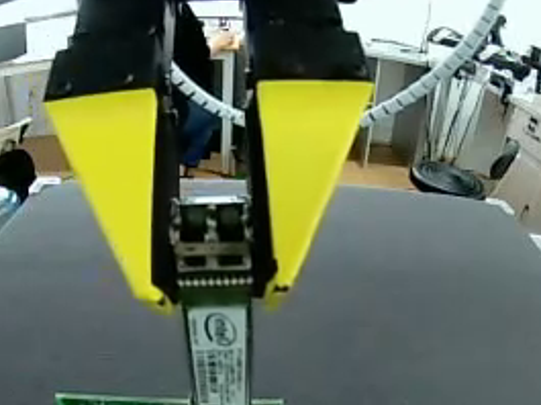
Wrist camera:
Give me the depth of pixel (25, 88). Give it in centimetres. Just the number.
274
Camera-to-pixel (331, 111) range in centimetres? Just the number.
10
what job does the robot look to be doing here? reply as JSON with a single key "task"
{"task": "holding a narrow labelled circuit board in the gripper above another green board"}
What depth does the camera see the spot at (217, 344) at in centimetres? Just the number.
10
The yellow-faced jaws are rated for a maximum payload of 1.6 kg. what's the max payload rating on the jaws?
The jaws are rated for 1.6 kg.
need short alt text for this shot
Yellow and black gripper jaws hold a narrow Intel-labelled board over a dark grey table in a cluttered workspace.
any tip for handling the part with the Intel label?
Hold it gently by its edges and keep off the contacts, with static protection in place.
